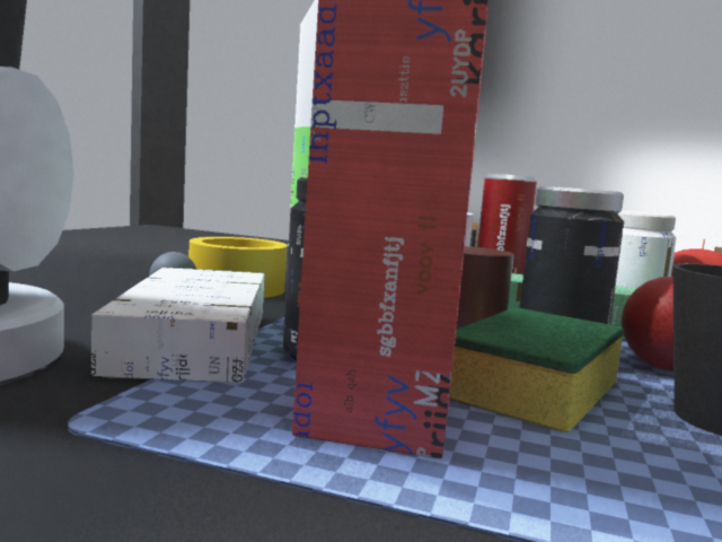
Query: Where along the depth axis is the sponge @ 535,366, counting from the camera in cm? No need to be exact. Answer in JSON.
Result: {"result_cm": 31}
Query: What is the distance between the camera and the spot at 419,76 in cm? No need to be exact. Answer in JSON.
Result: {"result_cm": 25}
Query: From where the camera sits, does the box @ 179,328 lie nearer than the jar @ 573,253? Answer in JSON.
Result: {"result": true}
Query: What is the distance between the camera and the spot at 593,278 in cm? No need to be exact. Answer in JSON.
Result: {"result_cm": 41}
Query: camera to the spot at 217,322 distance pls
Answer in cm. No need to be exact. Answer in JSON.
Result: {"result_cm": 34}
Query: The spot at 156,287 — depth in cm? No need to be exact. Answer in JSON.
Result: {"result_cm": 41}
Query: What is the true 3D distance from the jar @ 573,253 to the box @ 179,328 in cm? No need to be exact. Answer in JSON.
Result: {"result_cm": 26}
